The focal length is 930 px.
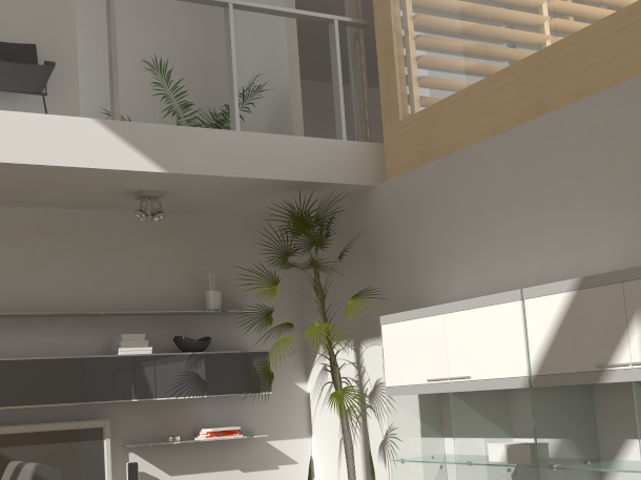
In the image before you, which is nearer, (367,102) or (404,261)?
(404,261)

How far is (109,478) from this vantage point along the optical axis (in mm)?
6080

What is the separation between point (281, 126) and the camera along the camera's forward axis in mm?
7668

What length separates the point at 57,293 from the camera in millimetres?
6230

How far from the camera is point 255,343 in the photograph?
6.47 m

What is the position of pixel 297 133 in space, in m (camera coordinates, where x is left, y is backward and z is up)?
(0.18, -7.51, 0.85)

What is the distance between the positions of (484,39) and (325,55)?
19.5ft

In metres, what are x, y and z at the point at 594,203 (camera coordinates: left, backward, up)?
(-1.35, -4.71, 0.18)

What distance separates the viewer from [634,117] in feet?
14.8

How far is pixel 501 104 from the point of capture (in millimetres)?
5467

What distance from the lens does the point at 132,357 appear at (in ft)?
20.0

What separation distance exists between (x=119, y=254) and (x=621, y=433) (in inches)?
141

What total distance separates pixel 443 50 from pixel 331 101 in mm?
6475

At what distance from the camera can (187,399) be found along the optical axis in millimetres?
6564

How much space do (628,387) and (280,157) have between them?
262 centimetres

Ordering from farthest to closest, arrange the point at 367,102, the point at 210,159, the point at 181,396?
the point at 367,102
the point at 181,396
the point at 210,159

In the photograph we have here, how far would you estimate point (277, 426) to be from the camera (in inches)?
271

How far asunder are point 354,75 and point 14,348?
119 inches

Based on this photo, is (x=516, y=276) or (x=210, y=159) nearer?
(x=516, y=276)

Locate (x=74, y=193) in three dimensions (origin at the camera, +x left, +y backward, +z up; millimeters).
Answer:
(1590, -5952, 299)

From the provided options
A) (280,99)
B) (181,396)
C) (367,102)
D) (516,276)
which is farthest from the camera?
(280,99)

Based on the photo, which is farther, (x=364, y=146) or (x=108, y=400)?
(x=364, y=146)

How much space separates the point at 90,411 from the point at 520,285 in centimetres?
299
